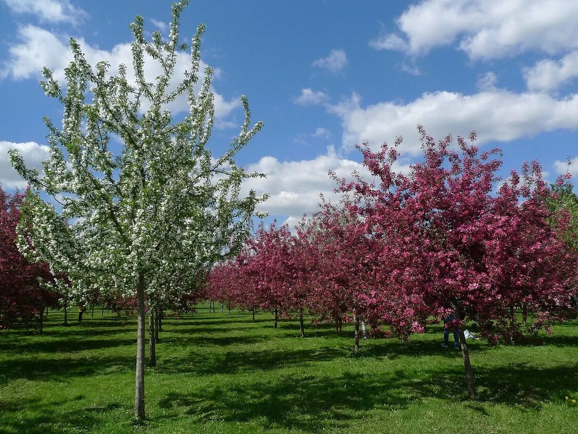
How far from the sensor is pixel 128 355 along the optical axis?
826 inches

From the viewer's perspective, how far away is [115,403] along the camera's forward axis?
12194mm

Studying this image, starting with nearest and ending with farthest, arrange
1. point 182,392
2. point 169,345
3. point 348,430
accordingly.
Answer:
point 348,430 → point 182,392 → point 169,345

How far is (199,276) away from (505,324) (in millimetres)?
10626

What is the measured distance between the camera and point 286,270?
95.6 feet

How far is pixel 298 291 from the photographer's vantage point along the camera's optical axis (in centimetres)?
2581

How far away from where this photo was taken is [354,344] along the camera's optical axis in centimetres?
2322

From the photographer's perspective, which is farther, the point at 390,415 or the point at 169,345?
the point at 169,345

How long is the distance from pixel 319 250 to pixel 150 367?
13786mm

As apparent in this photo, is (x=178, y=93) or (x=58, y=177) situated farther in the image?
(x=178, y=93)

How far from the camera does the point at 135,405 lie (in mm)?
11727

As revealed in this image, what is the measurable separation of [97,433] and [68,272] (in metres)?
4.36

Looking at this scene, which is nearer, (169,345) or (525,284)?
(525,284)

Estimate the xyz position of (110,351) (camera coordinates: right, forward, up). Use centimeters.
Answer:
(-1104, 2251, -834)

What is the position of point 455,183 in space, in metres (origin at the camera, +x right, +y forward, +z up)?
(5.55, 11.56, 1.12)

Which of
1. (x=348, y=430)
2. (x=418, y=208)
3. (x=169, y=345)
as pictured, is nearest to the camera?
(x=348, y=430)

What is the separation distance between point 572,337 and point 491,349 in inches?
340

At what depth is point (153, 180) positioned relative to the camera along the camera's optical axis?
34.0 ft

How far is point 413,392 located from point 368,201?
702cm

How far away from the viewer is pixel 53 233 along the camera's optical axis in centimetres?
987

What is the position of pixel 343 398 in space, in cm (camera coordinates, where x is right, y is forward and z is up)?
(189, 1204, -621)

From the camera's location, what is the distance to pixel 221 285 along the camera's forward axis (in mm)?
53706

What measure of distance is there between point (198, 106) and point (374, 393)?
11.7 metres
